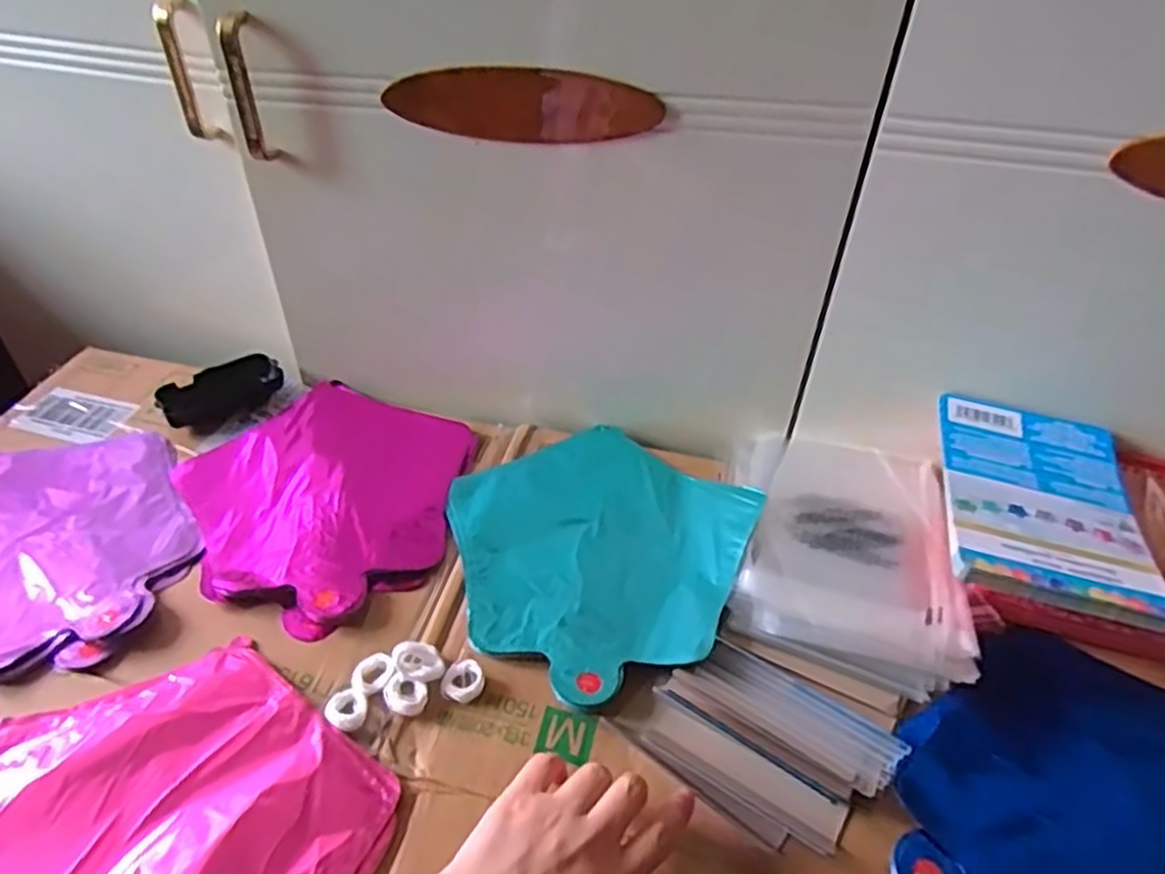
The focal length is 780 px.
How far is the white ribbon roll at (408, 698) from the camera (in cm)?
48.8
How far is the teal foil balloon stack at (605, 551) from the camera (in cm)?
57.7
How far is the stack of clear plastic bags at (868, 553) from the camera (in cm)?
57.3
